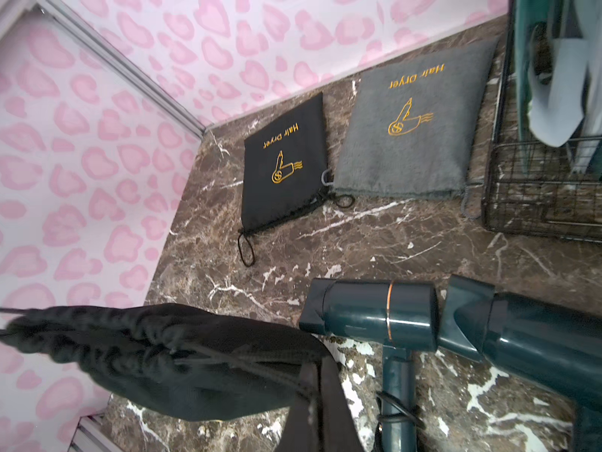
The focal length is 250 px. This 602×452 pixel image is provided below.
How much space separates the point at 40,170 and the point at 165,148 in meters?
0.27

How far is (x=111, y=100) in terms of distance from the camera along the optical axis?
650mm

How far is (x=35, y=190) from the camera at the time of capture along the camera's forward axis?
0.54m

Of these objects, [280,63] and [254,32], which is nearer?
[254,32]

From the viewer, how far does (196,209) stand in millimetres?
638

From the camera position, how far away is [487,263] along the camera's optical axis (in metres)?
0.27

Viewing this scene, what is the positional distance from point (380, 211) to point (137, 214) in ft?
2.06

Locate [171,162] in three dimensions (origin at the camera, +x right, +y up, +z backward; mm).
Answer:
(-375, 172, -766)

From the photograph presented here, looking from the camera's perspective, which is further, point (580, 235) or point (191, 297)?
point (191, 297)

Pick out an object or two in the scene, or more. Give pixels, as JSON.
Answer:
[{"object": "pouch", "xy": [171, 364]}]

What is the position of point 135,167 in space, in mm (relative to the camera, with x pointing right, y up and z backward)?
(-430, 143, -688)

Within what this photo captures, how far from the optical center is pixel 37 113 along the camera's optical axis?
0.55 meters

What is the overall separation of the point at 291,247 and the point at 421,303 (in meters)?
0.24

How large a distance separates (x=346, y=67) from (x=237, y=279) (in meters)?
0.47

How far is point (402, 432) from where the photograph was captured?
23.0 centimetres

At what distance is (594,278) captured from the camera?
22.0 cm

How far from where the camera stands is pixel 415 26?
0.45 metres
